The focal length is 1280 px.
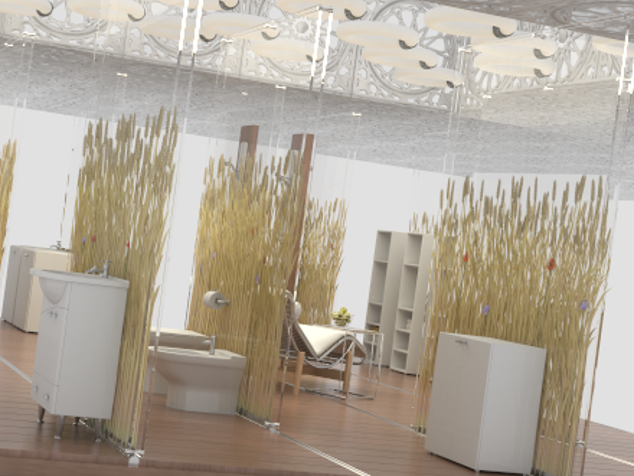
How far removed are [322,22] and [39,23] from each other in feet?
16.6

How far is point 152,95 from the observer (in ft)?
21.1

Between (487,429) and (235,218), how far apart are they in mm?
2398

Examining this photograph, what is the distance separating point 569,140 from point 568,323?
3.45 feet

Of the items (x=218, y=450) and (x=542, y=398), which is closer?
(x=218, y=450)

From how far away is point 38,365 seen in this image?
670cm

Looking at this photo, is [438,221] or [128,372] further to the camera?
[438,221]

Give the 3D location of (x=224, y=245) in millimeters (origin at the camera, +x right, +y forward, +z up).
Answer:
(-648, 8882, -55)

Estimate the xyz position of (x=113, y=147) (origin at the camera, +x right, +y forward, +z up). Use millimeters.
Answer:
(-1133, 7044, 502)

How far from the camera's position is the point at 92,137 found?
24.7ft

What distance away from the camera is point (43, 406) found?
6458 millimetres

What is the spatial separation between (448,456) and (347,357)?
3.24m

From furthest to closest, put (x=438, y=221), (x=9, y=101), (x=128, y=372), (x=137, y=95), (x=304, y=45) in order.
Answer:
(x=9, y=101), (x=438, y=221), (x=304, y=45), (x=137, y=95), (x=128, y=372)

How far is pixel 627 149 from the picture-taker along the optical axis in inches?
605

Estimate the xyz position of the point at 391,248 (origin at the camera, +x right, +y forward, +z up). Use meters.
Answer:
(0.79, 14.08, -0.12)

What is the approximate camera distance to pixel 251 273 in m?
8.34

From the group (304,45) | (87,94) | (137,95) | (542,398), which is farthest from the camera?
(87,94)

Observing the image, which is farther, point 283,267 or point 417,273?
point 417,273

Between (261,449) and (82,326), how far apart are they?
129 centimetres

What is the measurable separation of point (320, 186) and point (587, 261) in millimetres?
6721

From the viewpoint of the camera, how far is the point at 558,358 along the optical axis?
7.34m

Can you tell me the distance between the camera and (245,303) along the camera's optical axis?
27.5 ft

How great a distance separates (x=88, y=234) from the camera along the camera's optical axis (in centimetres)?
732
